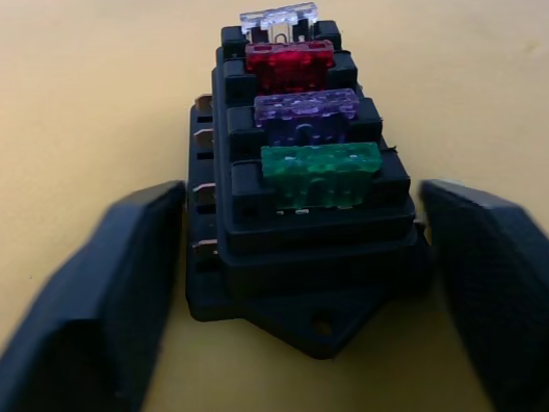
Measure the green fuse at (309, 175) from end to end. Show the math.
True size ~ 2.0 cm
Endpoints: (264, 178), (372, 173)
Apparent size = sqrt((372 - 264)**2 + (178 - 173)**2) = 108 px
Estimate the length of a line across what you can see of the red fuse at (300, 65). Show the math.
True size ~ 2.1 cm
Endpoints: (246, 69), (333, 64)
Apparent size = sqrt((333 - 246)**2 + (69 - 64)**2) = 87 px
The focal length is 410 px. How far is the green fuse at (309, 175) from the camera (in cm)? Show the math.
Distance from the camera = focal length * true size / apparent size = 410 * 2.0 / 108 = 7.6 cm
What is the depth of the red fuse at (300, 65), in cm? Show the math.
Distance from the camera = focal length * true size / apparent size = 410 * 2.1 / 87 = 9.9 cm
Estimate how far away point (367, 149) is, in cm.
7.8
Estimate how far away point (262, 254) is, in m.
0.075
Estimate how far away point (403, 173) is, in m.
0.077
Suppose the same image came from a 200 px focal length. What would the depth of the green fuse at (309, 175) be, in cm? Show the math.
Distance from the camera = focal length * true size / apparent size = 200 * 2.0 / 108 = 3.7 cm
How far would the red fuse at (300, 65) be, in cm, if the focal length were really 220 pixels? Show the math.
Distance from the camera = focal length * true size / apparent size = 220 * 2.1 / 87 = 5.3 cm
